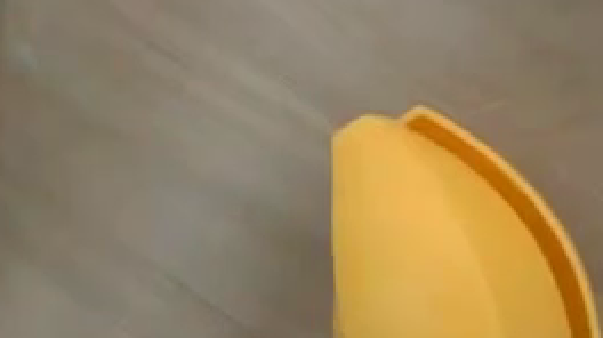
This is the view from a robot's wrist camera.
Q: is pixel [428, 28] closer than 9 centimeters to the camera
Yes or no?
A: No
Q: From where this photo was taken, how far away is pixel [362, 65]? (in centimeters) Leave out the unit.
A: 11.3
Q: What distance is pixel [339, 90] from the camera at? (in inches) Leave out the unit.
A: 4.5
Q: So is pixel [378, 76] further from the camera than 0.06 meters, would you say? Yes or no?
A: Yes
